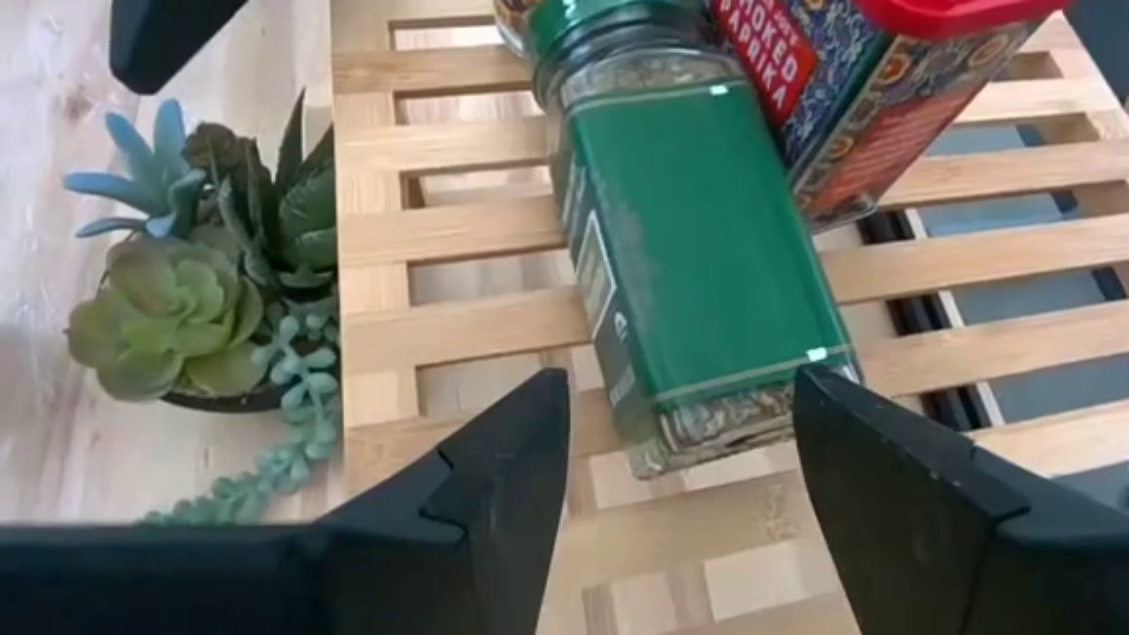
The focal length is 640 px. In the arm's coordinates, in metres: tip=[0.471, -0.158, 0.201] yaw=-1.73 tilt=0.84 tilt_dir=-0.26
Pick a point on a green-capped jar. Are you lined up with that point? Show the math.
Green-capped jar: pixel (682, 241)
Spot straight below the gripper: (683, 403)
Offset right in the picture ~ -0.001 m
Offset up in the picture ~ 0.029 m
Picture right, in the arm's axes = (cos(yaw), sin(yaw)) = (cos(-1.73), sin(-1.73)) = (-0.159, -0.987)
Picture up, in the arm's axes = (-sin(yaw), cos(yaw)) = (0.987, -0.159)
Move = offset right * picture right + offset up * picture up = -0.001 * (-0.159, -0.987) + 0.029 * (0.987, -0.159) = (0.029, -0.004) m
Goal = tip + move = (0.471, -0.158) + (0.029, -0.004) = (0.500, -0.162) m
Distance to move = sqrt(0.029**2 + (-0.004)**2) = 0.029 m
Lined up (within 0.02 m)? 0.029 >= 0.02, so no
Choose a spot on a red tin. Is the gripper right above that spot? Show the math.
Red tin: pixel (881, 65)
Spot straight below the gripper: (683, 403)
Offset right in the picture ~ 0.029 m
Offset up in the picture ~ 0.050 m
Picture right, in the arm's axes = (cos(yaw), sin(yaw)) = (cos(-1.73), sin(-1.73)) = (-0.159, -0.987)
Picture up, in the arm's axes = (-sin(yaw), cos(yaw)) = (0.987, -0.159)
Move = offset right * picture right + offset up * picture up = 0.029 * (-0.159, -0.987) + 0.050 * (0.987, -0.159) = (0.045, -0.037) m
Goal = tip + move = (0.471, -0.158) + (0.045, -0.037) = (0.516, -0.195) m
Distance to move = sqrt(0.045**2 + (-0.037)**2) = 0.058 m
Lined up (within 0.02 m)? 0.058 >= 0.02, so no
